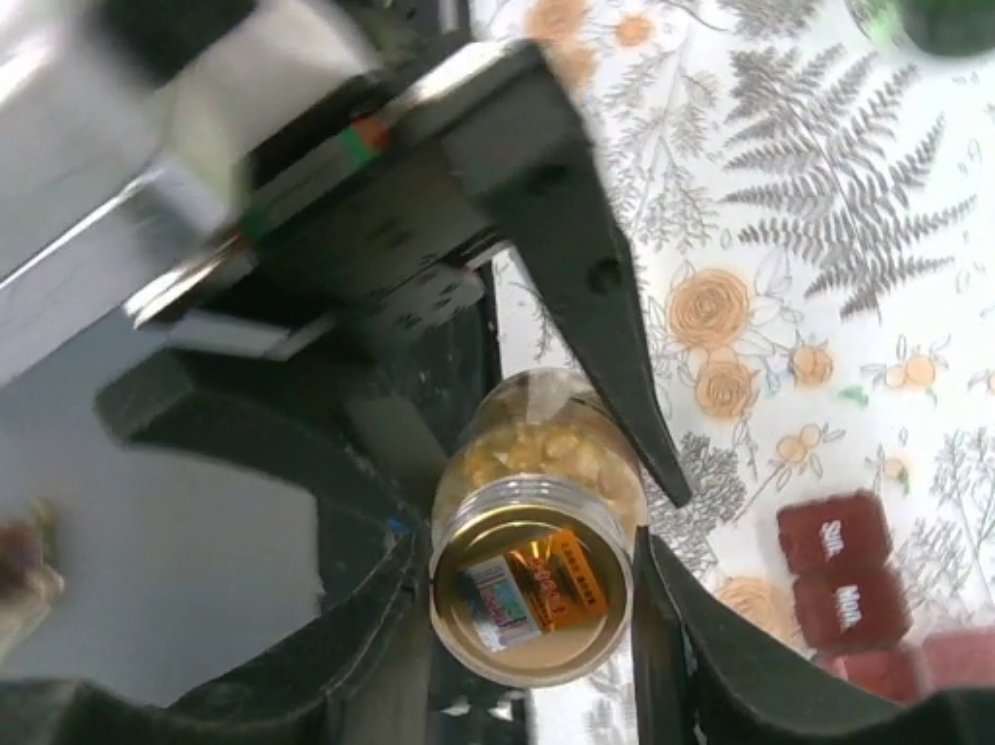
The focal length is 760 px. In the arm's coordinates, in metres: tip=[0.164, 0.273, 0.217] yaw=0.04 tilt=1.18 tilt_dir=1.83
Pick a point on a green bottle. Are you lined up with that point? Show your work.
Green bottle: pixel (953, 18)
Where the gripper would land if lowered straight down: (539, 551)
Offset right in the image ≈ 0.099 m
Offset up in the image ≈ 0.236 m
Image right, in the arm's axes = (cos(yaw), sin(yaw)) = (cos(0.04), sin(0.04)) = (0.999, 0.040)
Image up, in the arm's axes = (-sin(yaw), cos(yaw)) = (-0.040, 0.999)
Move = offset right * image right + offset up * image up = 0.099 * (0.999, 0.040) + 0.236 * (-0.040, 0.999) = (0.089, 0.240) m
Goal = tip + move = (0.164, 0.273) + (0.089, 0.240) = (0.253, 0.513) m
Distance to move = sqrt(0.089^2 + 0.240^2) = 0.256 m
Lined up (within 0.02 m)? 0.256 >= 0.02, so no
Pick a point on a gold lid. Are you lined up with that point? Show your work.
Gold lid: pixel (560, 656)
Where the gripper would land if lowered straight down: (539, 551)
Offset right in the image ≈ 0.003 m
Offset up in the image ≈ -0.020 m
Image right, in the arm's axes = (cos(yaw), sin(yaw)) = (cos(0.04), sin(0.04)) = (0.999, 0.040)
Image up, in the arm's axes = (-sin(yaw), cos(yaw)) = (-0.040, 0.999)
Move = offset right * image right + offset up * image up = 0.003 * (0.999, 0.040) + (-0.020) * (-0.040, 0.999) = (0.004, -0.020) m
Goal = tip + move = (0.164, 0.273) + (0.004, -0.020) = (0.168, 0.253) m
Distance to move = sqrt(0.004^2 + (-0.020)^2) = 0.02040 m
Lined up (within 0.02 m)? 0.02040 >= 0.02, so no
